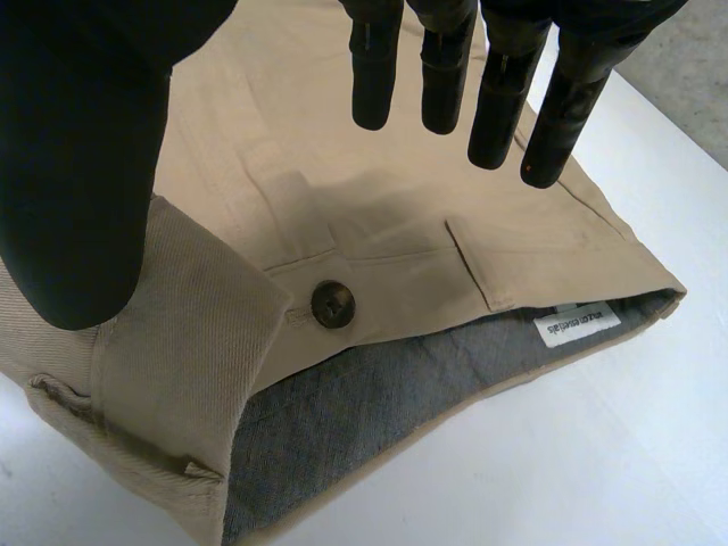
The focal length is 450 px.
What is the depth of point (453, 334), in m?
0.210
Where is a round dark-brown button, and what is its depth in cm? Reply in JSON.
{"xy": [332, 300], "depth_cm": 18.3}
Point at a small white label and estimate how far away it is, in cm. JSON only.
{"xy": [560, 329], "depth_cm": 24.4}
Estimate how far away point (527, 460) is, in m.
0.192
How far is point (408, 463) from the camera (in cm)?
16.9
